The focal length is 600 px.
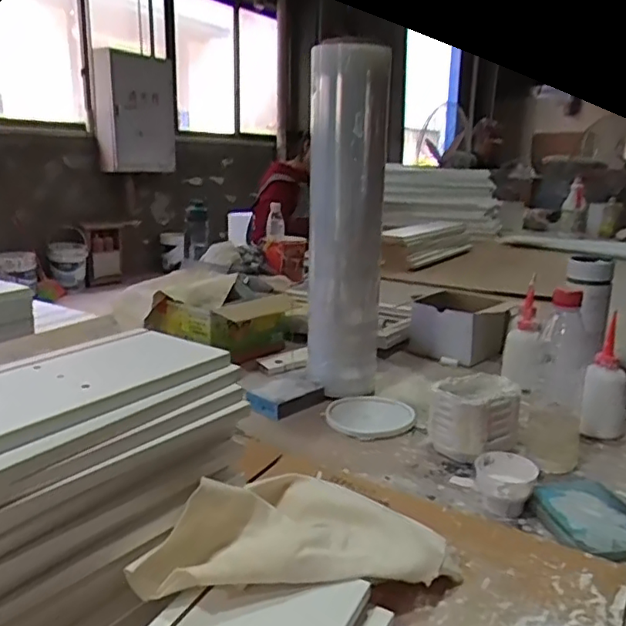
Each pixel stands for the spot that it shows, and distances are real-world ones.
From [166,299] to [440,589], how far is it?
2.199ft

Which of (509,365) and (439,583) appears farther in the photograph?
(509,365)

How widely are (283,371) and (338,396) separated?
14.6 centimetres

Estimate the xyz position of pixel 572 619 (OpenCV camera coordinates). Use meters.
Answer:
(0.209, 0.247, 0.486)

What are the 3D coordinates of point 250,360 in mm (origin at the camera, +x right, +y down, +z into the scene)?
(-110, 84, 1070)

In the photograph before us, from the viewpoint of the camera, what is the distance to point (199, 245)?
164.9 cm

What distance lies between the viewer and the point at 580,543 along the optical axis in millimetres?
578

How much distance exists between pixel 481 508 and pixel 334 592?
25.4 centimetres

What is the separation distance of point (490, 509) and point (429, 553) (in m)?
0.15

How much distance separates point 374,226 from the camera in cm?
82.4

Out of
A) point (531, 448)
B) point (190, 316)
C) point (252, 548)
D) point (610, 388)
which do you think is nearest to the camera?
point (252, 548)

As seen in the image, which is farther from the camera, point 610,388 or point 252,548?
point 610,388

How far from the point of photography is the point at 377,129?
788mm

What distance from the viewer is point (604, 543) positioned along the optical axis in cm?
57.6

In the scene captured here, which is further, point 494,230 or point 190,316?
point 494,230

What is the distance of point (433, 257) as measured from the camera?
210.2 cm

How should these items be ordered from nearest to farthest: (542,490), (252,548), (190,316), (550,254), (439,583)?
1. (252,548)
2. (439,583)
3. (542,490)
4. (190,316)
5. (550,254)

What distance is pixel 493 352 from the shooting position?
111.1cm

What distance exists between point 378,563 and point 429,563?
0.152 feet

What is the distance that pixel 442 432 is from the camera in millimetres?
743

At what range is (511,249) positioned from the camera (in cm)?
257.3

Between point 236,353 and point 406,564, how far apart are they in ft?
2.05

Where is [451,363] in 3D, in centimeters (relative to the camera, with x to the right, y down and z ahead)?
(24.8, 9.1, 108.0)
